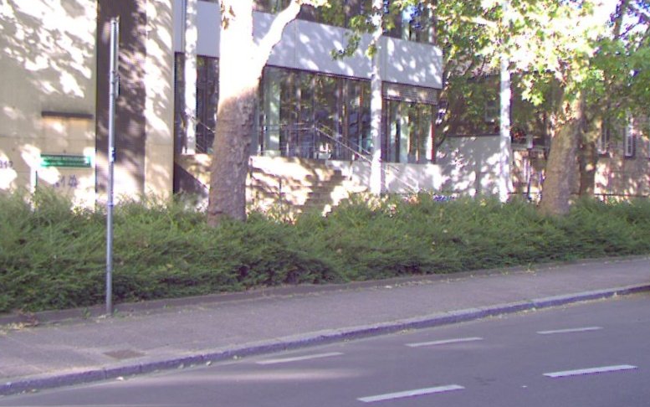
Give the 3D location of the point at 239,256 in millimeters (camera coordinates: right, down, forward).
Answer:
(-1118, 660, 10698)

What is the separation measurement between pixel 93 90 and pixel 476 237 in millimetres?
8824

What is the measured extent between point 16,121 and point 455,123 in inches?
1470

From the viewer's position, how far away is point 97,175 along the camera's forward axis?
18.1 m

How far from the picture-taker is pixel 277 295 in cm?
1085

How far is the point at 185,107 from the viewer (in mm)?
21204

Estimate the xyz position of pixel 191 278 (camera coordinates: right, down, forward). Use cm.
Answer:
(-166, 89, 1021)

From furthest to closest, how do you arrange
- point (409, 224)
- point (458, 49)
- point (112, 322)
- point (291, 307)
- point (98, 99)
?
point (458, 49), point (98, 99), point (409, 224), point (291, 307), point (112, 322)

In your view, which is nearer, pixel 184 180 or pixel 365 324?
pixel 365 324

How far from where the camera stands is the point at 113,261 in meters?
9.22

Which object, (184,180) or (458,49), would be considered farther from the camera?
(458,49)

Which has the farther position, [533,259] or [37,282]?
[533,259]

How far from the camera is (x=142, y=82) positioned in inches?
746

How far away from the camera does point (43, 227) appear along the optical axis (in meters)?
9.88

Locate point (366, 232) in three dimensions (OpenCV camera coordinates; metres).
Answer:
(0.64, 0.44, 13.34)

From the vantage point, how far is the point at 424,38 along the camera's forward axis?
34.6 meters

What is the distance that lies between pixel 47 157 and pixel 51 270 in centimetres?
882

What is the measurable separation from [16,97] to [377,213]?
790 cm

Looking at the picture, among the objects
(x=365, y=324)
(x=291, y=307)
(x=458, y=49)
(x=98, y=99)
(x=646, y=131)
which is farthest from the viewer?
(x=646, y=131)

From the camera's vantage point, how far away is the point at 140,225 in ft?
34.5

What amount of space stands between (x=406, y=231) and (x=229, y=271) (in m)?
4.13

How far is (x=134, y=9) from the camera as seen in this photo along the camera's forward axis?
61.6 ft

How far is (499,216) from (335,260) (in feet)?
17.7
